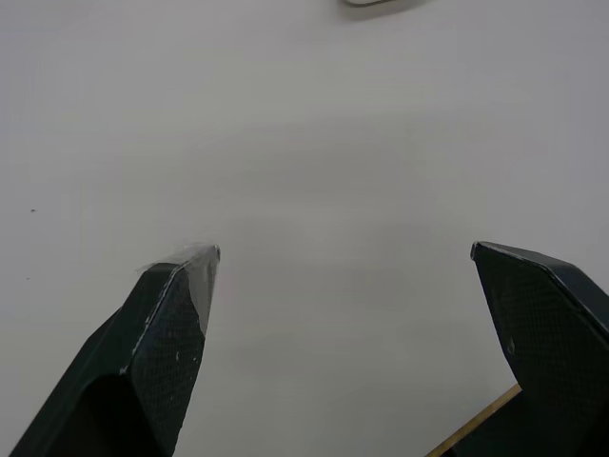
Q: Work out how far pixel (167, 349) is from pixel (179, 297). I need it in mm.
A: About 10 mm apart.
Q: Distance of pixel (535, 279) relative to pixel (544, 415), in mm?
A: My estimate is 26 mm.
Q: What depth would a depth sensor at the camera report for pixel (535, 279), in mm?
A: Around 73 mm.
Q: checking depth order, pixel (212, 272) or pixel (601, 367) nearer the camera?
A: The nearer one is pixel (601, 367).
Q: What's the distance from my viewpoint to pixel (153, 357), in mm?
A: Close to 62 mm.
